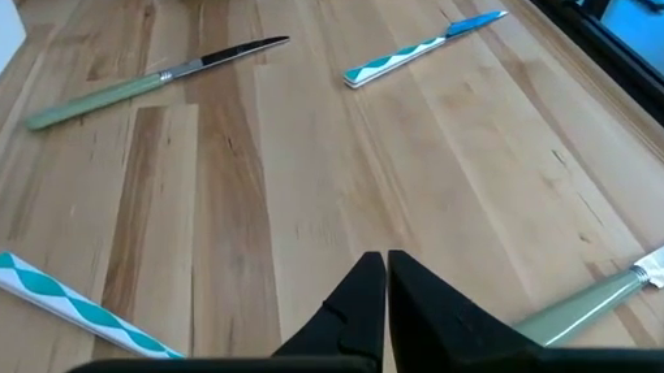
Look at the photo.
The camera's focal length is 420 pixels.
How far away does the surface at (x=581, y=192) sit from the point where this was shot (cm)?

approximately 28.1 centimeters

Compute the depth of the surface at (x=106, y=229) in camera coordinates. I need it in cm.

approximately 24.6 centimeters

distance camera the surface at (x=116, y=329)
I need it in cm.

approximately 20.0 centimeters

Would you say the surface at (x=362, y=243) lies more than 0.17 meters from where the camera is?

yes

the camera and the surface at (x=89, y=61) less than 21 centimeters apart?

no

